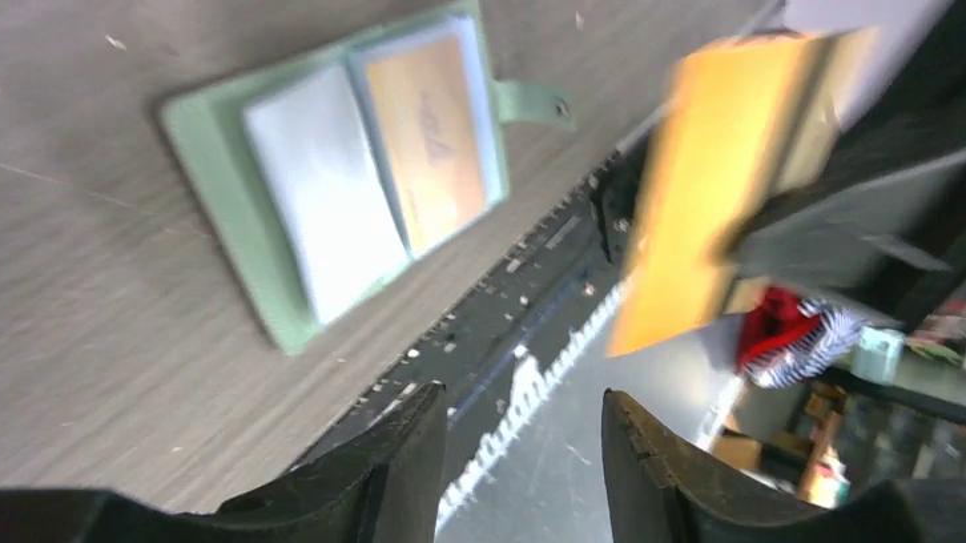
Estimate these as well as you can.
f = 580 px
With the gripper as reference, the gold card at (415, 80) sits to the left.
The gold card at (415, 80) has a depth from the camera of 10 inches.
